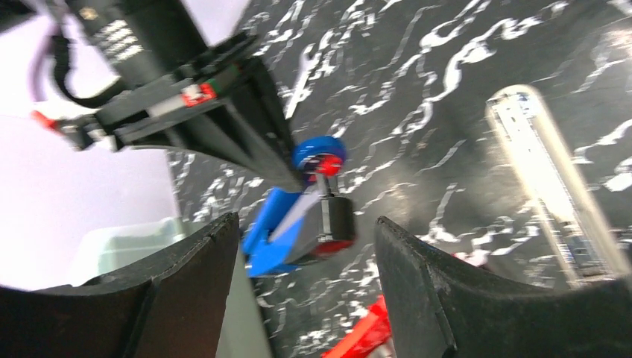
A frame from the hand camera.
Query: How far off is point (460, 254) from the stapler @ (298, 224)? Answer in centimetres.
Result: Estimated: 16.1 cm.
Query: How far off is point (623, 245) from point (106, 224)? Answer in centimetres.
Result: Estimated: 72.7 cm.
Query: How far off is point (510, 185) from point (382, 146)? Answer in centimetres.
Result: Estimated: 12.8 cm.
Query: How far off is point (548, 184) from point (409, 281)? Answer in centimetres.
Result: Estimated: 20.4 cm.
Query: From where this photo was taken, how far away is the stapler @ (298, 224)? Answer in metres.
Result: 0.206 m, roughly.
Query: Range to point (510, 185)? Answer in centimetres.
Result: Looks like 25.5 cm.
